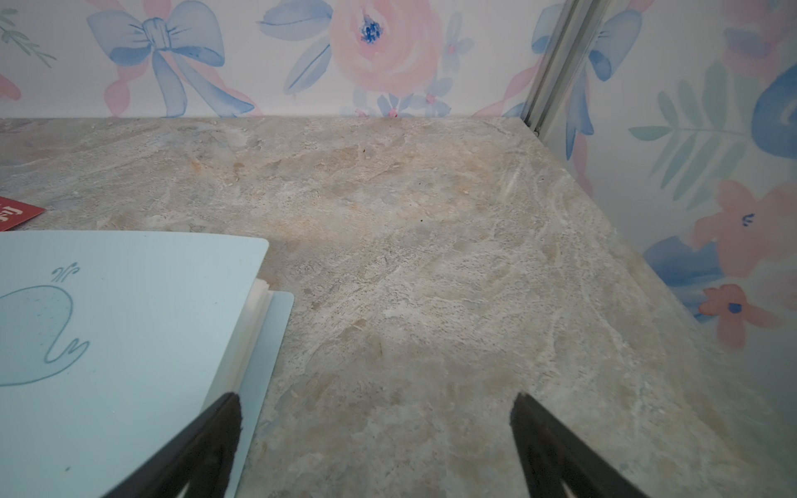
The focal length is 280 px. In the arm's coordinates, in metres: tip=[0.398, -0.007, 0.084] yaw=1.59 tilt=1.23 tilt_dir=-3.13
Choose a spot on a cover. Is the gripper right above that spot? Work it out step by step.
Cover: pixel (129, 301)
Going straight down, the gripper lands at: (376, 452)
Error right in the image ≈ -0.130 m
Error up in the image ≈ 0.052 m
Image right, in the arm's axes = (cos(yaw), sin(yaw)) = (cos(1.59), sin(1.59)) = (-0.019, 1.000)
Image up, in the arm's axes = (-sin(yaw), cos(yaw)) = (-1.000, -0.019)
Move = error right × image right + error up × image up = -0.130 × (-0.019, 1.000) + 0.052 × (-1.000, -0.019) = (-0.050, -0.131) m
Target = tip + move = (0.398, -0.007) + (-0.050, -0.131) = (0.348, -0.138) m
Distance to move = √((-0.050)² + (-0.131)²) = 0.140 m
Lined up (within 0.02 m)? 0.140 ≥ 0.02, so no
